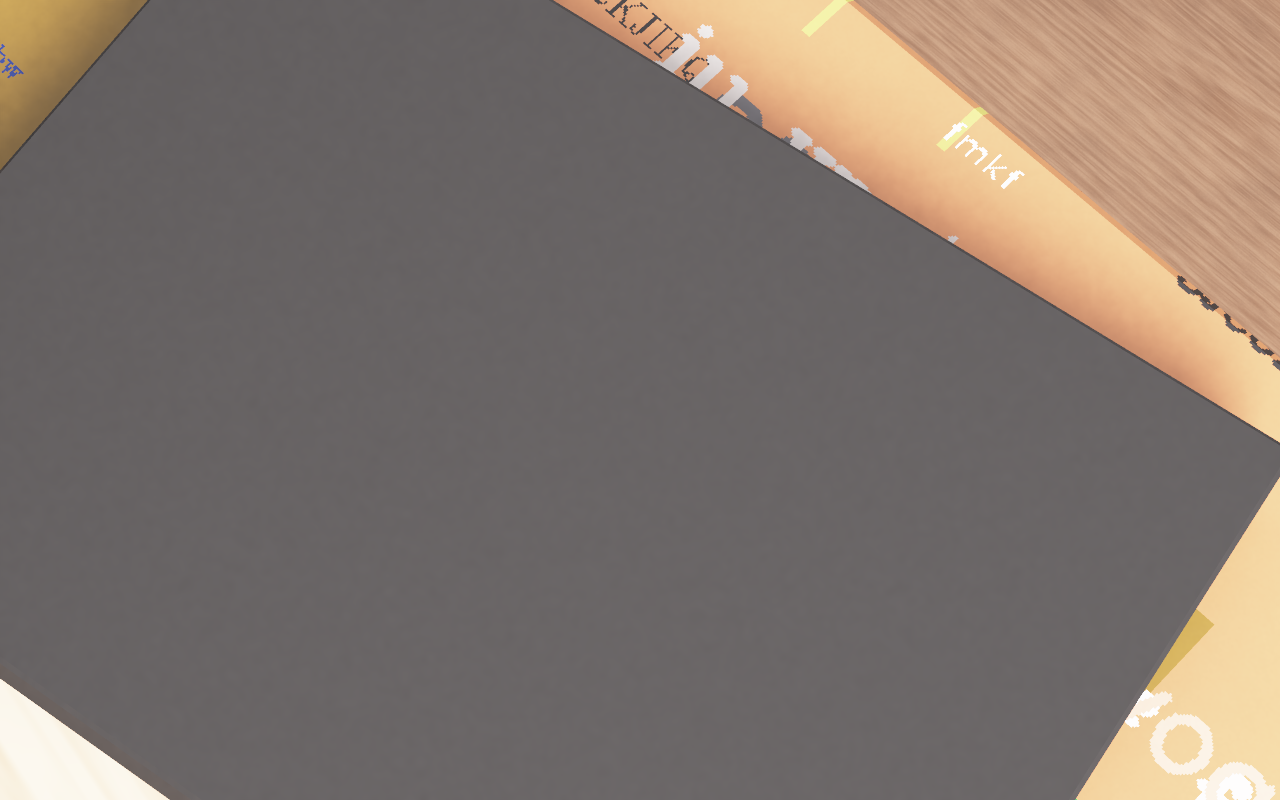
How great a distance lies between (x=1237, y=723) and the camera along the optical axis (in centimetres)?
40.8

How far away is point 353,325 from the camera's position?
403 millimetres

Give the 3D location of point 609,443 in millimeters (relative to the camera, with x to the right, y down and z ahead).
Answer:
(-5, 7, 396)

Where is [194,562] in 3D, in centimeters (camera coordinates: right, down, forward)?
(-6.8, 2.5, 38.9)

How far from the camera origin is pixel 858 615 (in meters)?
0.39

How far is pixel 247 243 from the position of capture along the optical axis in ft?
1.34

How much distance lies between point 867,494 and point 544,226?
68 mm

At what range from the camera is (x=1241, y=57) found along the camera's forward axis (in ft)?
4.14

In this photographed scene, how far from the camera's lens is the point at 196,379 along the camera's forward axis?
15.75 inches

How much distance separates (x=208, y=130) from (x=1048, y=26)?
907 mm

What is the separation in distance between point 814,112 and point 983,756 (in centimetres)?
12.6

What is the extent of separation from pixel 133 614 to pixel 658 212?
4.11 inches

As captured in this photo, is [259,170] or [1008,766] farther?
[259,170]

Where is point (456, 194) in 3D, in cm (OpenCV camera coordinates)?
(-3.0, -3.3, 41.2)

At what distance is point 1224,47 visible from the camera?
1.26 m

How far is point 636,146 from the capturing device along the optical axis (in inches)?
16.33

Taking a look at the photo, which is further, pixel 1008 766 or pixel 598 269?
pixel 598 269

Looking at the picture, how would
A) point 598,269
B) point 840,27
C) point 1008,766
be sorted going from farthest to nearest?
point 840,27
point 598,269
point 1008,766

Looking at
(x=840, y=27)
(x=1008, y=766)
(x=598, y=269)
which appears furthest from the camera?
(x=840, y=27)

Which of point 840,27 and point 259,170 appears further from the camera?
point 840,27

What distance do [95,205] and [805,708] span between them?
5.51 inches

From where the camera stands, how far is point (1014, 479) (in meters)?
0.39

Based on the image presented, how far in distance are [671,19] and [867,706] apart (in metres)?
0.14
